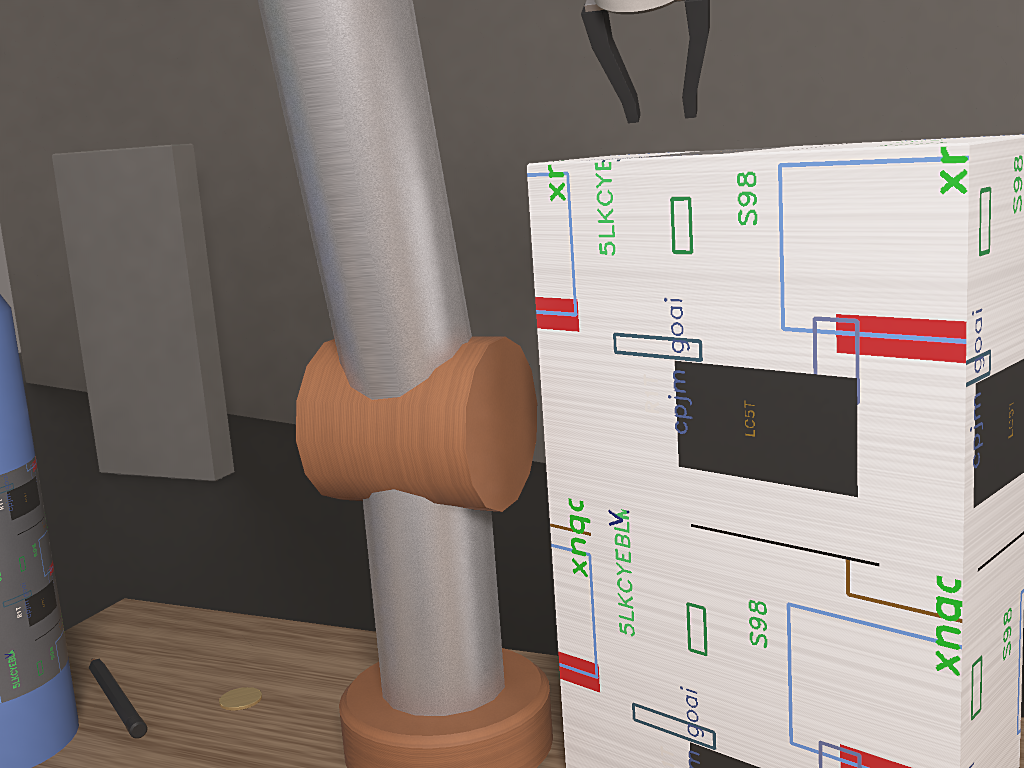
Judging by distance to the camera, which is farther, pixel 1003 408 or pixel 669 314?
pixel 669 314

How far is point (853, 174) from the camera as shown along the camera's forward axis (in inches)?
15.26

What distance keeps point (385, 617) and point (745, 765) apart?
0.585ft

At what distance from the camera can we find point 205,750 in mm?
597

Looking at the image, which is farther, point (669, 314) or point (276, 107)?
point (276, 107)

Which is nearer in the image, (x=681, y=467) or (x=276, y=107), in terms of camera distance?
(x=681, y=467)

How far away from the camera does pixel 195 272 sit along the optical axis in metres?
3.309

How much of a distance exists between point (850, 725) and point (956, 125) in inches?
89.64

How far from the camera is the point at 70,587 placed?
2641mm

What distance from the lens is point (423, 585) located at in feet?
1.741

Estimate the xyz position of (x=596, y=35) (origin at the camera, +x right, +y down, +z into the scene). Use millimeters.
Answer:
(62, -257, 847)

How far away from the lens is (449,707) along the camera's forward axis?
54.4 cm

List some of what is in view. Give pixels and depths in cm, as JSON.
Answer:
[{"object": "coin", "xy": [240, 698], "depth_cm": 64.7}]

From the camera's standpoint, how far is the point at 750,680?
46.0 cm

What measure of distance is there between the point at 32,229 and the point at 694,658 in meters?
4.978

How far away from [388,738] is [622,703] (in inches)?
4.35

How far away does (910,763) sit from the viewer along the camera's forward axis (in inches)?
16.48

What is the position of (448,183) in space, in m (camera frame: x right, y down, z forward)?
(-0.187, -0.590, 3.378)
